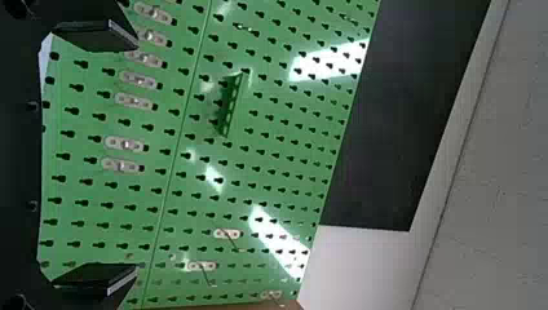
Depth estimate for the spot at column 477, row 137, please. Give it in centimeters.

146.3 centimeters or so.

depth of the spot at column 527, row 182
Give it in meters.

1.291 meters, roughly.

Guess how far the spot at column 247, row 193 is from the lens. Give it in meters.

That's 0.833 meters.

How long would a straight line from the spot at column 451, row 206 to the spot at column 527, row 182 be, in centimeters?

Best guess: 34.0 centimeters.

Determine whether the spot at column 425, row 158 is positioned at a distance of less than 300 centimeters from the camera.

Yes.

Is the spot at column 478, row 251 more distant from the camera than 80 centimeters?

Yes.

